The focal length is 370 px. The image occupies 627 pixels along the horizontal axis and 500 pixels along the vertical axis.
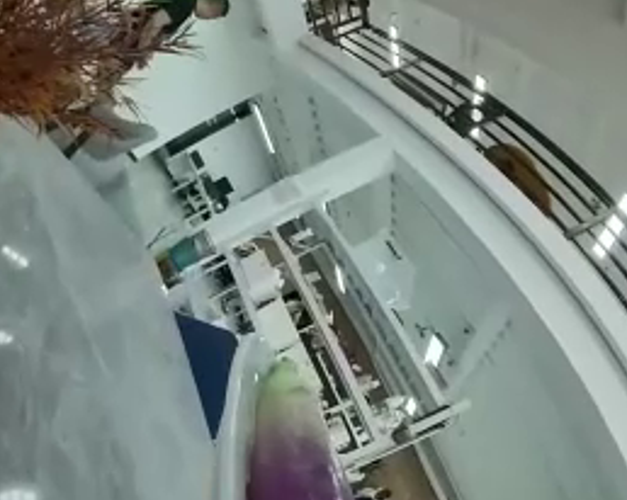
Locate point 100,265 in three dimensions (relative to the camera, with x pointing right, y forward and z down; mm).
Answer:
(-333, 524, 13)

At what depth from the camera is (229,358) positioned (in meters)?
0.82

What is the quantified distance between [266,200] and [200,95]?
3537mm

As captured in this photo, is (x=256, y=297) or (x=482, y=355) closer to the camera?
(x=256, y=297)

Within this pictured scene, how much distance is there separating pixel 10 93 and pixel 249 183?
6371 mm

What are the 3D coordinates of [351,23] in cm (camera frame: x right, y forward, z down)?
(62.3, 512.1, -319.2)

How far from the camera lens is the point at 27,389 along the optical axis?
0.788 ft

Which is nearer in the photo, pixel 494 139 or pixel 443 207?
pixel 443 207

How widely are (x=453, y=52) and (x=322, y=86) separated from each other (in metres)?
4.35

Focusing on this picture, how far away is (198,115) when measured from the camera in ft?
19.44

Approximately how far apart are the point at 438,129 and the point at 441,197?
70.7cm

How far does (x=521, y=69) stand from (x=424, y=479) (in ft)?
22.31

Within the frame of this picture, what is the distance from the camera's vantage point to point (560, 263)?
239.8cm

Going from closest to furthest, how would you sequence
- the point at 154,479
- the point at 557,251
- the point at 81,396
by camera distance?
the point at 81,396 → the point at 154,479 → the point at 557,251

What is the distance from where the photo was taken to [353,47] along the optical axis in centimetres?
520.2

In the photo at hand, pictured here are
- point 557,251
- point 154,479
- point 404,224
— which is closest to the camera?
point 154,479

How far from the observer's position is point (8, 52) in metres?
0.21

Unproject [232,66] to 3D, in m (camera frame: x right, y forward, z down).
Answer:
(-1.155, 5.667, -2.932)

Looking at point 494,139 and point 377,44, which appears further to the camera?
point 377,44

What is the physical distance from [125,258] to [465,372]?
426.5cm

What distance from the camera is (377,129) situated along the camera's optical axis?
352.1 cm

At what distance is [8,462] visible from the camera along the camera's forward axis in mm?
178

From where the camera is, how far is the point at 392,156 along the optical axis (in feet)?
11.03
